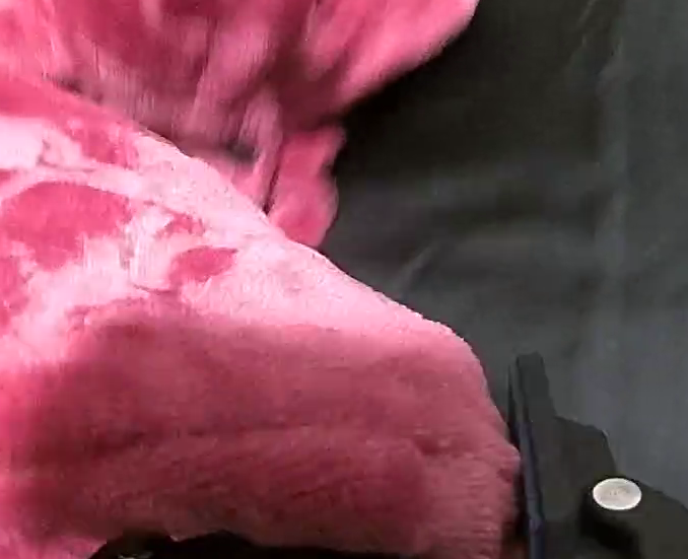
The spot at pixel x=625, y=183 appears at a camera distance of 20.9 centimetres.
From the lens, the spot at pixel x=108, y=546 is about 7.5 centimetres away.
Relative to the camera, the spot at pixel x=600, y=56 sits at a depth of 22.6 centimetres.
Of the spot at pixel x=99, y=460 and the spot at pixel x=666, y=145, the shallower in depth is the spot at pixel x=99, y=460.
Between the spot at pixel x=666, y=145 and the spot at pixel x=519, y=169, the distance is 6.0 centimetres.
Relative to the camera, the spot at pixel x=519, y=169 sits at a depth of 23.9 centimetres.
